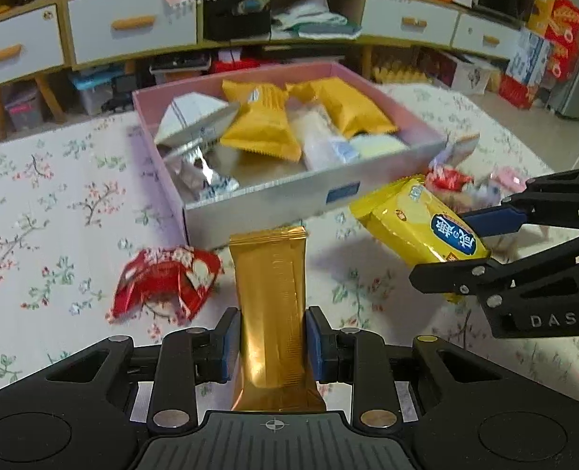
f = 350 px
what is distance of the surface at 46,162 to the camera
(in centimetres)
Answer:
Around 29.9 cm.
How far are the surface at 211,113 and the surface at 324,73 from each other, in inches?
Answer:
Estimated: 7.8 in.
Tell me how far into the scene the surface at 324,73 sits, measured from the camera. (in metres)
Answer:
Roughly 0.410 m.
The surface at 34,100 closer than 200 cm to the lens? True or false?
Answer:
true
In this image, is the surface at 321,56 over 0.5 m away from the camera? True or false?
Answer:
true
